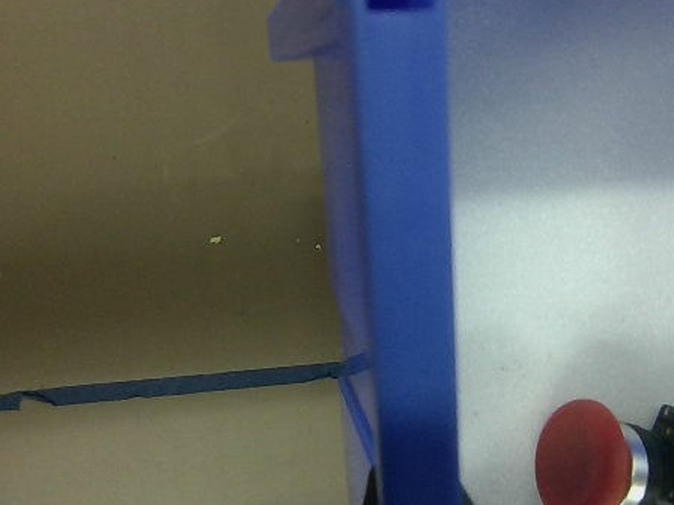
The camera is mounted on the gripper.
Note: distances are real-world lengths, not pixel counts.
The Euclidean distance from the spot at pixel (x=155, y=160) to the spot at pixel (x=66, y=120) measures 4.2 cm.
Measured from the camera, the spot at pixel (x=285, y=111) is 33.8 cm away.
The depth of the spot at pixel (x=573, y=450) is 27.7 cm.
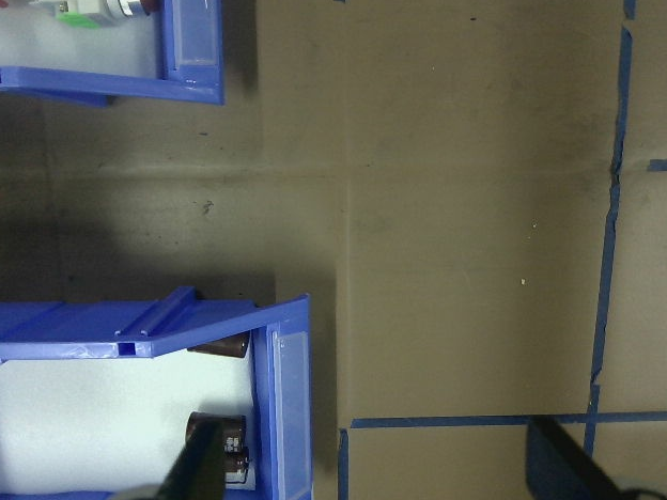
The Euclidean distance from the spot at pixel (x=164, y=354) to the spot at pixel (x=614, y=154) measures 39.5 cm.
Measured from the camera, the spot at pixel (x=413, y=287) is 44.5 cm away.
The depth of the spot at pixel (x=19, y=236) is 43.4 cm.
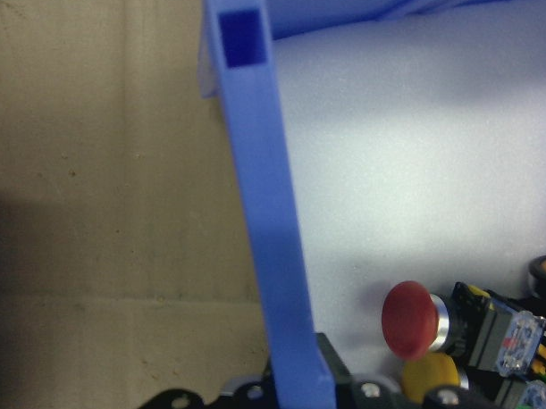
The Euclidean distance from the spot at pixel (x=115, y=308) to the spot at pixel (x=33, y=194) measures 8.4 cm.
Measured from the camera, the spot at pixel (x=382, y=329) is 27.8 cm away.
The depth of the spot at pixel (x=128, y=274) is 25.3 cm.
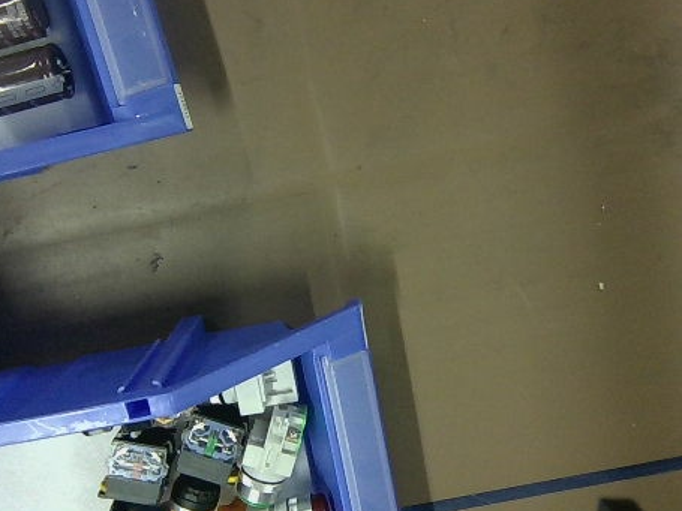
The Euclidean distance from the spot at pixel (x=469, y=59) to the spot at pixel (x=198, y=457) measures 29.0 cm.
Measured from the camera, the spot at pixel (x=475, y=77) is 42.6 cm away.
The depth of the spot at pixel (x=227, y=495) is 42.5 cm.
